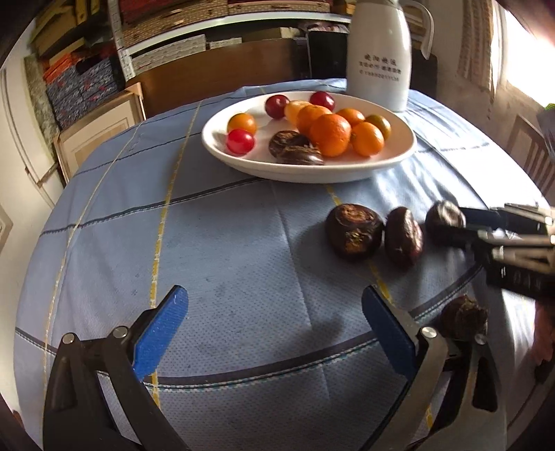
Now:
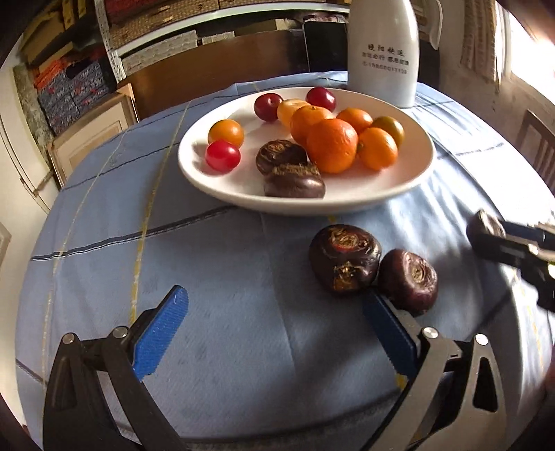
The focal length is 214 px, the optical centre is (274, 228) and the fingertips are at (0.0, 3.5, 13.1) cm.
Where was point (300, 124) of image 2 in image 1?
[305, 119]
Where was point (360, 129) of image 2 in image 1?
[353, 123]
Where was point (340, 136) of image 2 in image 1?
[337, 126]
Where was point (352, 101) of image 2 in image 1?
[348, 103]
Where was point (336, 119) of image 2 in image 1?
[334, 114]
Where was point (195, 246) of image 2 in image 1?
[216, 210]
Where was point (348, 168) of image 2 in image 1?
[343, 152]
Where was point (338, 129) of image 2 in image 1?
[335, 122]
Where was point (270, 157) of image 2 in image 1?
[281, 142]
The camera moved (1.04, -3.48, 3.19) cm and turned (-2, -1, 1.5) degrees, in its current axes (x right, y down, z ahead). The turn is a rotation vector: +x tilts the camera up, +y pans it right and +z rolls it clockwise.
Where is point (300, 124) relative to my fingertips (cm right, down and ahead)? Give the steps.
Same point in image 1: (305, 119)
Lens distortion: too large to triangulate
Estimated depth: about 17.6 cm
Right of the camera: about 2.4 cm
Down from the camera: about -9.4 cm
From the fingertips = (right, down, depth) - fingertips = (2.4, -9.4, 17.6) - (0.0, 3.5, 13.1) = (2.4, -12.9, 4.5) cm
If I closed now, would that point be between the fingertips? no
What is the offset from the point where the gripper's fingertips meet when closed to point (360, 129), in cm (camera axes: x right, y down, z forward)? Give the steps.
Same point in image 1: (353, 123)
Lens distortion: too large to triangulate
Estimated depth: about 17.7 cm
Right of the camera: about 8.2 cm
Down from the camera: about -9.4 cm
From the fingertips = (right, down, depth) - fingertips = (8.2, -9.4, 17.7) - (0.0, 3.5, 13.1) = (8.2, -12.9, 4.6) cm
If I closed now, would that point be between the fingertips? no
